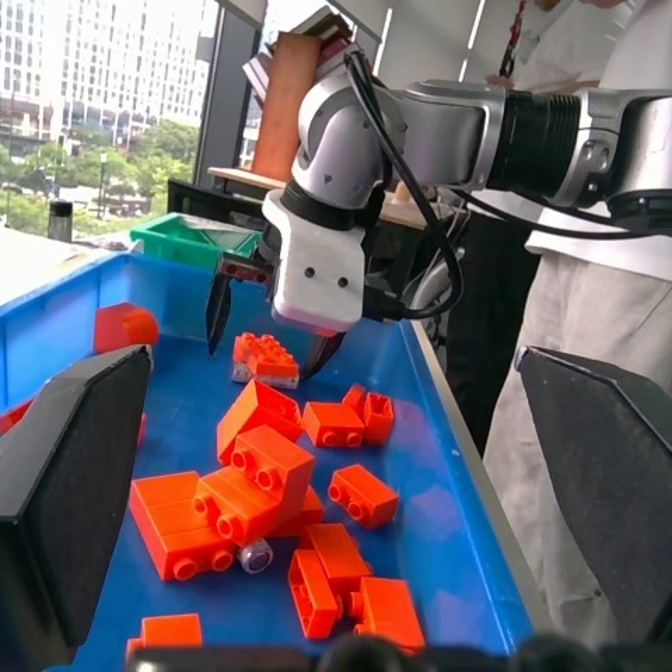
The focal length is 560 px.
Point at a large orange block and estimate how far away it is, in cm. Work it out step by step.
Pixel: (342, 560)
Opposite edges: (315, 525), (358, 585)
Apparent size = sqrt((358 - 315)^2 + (585 - 525)^2) = 74 px
True size: about 3.3 cm
Distance from the camera = focal length * true size / apparent size = 560 * 3.3 / 74 = 25.0 cm
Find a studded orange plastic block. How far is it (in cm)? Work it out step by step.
Pixel: (258, 406)
Opposite edges: (217, 431), (296, 402)
Apparent size = sqrt((296 - 217)^2 + (431 - 402)^2) = 84 px
True size: about 4.4 cm
Distance from the camera = focal length * true size / apparent size = 560 * 4.4 / 84 = 29.3 cm
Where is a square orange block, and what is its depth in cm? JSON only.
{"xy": [333, 426], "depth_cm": 33.2}
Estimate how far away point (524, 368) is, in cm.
10.4
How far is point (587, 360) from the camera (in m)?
0.090
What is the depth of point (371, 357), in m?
0.444
